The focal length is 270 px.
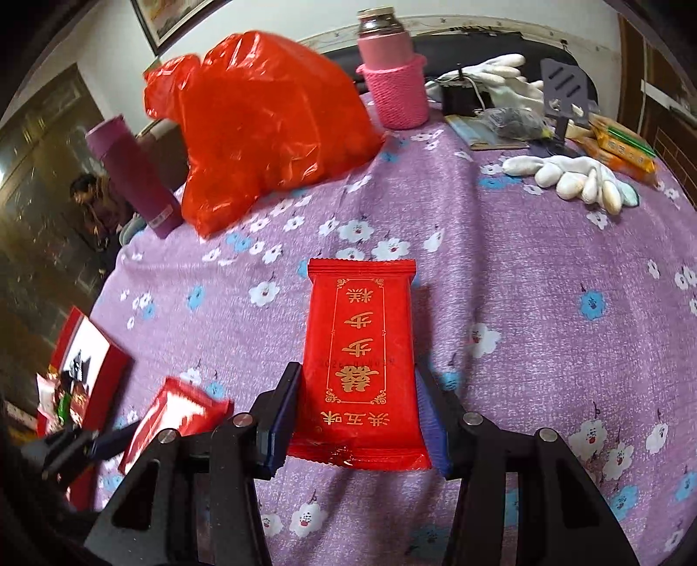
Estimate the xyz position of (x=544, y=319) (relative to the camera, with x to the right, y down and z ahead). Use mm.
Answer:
(117, 12, 136)

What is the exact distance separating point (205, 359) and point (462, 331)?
187 mm

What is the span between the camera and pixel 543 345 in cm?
12.8

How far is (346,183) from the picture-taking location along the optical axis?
25.0cm

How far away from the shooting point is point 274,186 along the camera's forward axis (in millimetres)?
267

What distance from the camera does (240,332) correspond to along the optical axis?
193 millimetres

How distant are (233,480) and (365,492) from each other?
8.9 cm

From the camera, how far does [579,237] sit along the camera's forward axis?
0.153 m

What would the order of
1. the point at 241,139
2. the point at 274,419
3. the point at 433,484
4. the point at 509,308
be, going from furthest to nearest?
the point at 241,139, the point at 509,308, the point at 433,484, the point at 274,419

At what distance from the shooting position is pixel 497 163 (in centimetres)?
22.5

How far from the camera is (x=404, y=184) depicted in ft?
0.759

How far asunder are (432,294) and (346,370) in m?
0.079

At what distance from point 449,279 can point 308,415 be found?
10.9cm

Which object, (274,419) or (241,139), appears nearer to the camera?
(274,419)

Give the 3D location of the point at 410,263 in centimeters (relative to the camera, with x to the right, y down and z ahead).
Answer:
(3.1, -2.1, 14.8)

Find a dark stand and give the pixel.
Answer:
[561,91]

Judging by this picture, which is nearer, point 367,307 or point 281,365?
point 367,307

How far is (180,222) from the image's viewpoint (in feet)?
1.094
